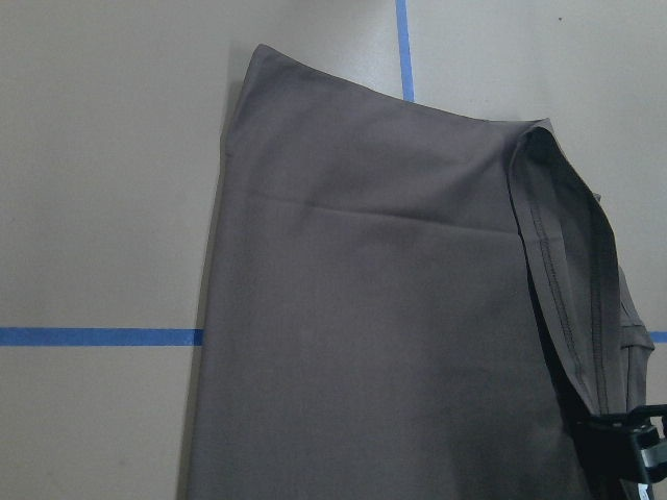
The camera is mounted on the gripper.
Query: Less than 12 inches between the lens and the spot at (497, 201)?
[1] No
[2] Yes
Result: 1
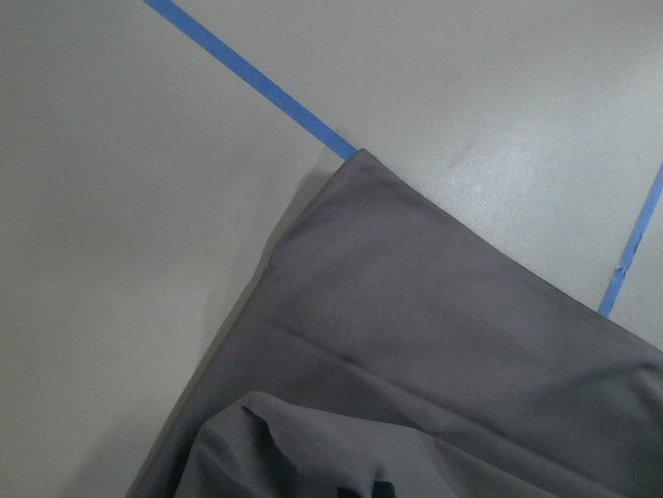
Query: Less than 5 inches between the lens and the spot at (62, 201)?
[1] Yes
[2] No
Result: 2
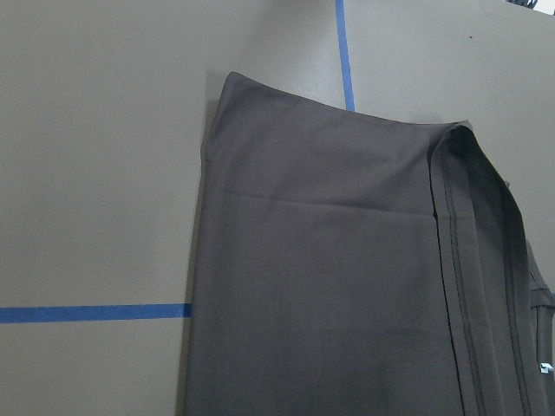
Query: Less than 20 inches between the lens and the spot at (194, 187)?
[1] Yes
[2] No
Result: 1
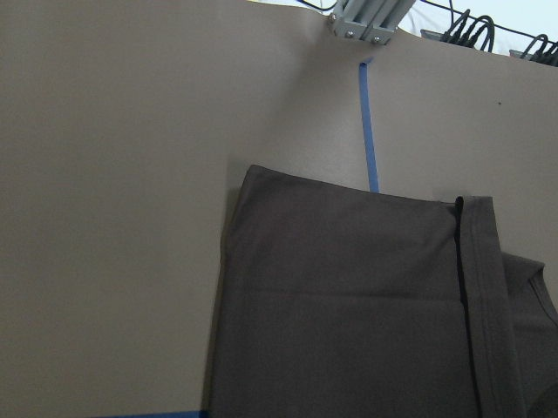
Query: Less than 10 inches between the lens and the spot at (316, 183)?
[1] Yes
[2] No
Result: 2
